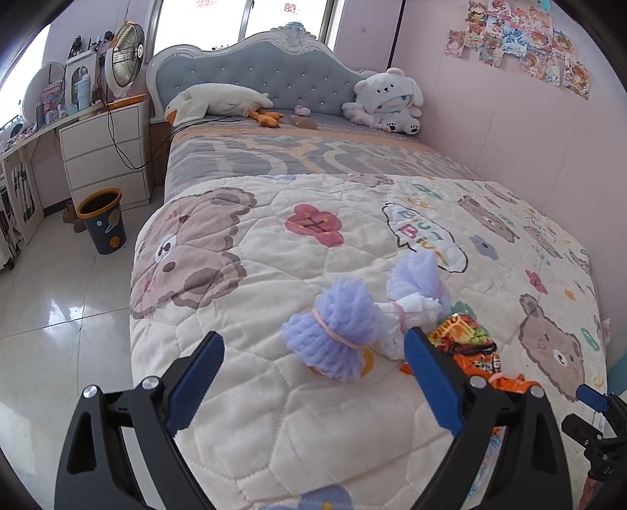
Along the camera's viewing axis, the surface at (391, 201) is 47.0 centimeters out.
The segment joining the surface at (332, 263) and the surface at (234, 460) has a length of 21.8 centimeters.
As the crow flies, the surface at (391, 201) to the surface at (369, 354) is 36.7 centimeters.
The z-distance from the camera to the surface at (332, 263) is 27.3 centimeters.
From the viewpoint of this photo, the surface at (369, 354) is 19.4 centimeters away.
Relative to the surface at (156, 284), the surface at (152, 113) is further back by 85.9 centimeters.
Between the surface at (152, 113) and the surface at (156, 284), the distance is 161.8 centimeters.
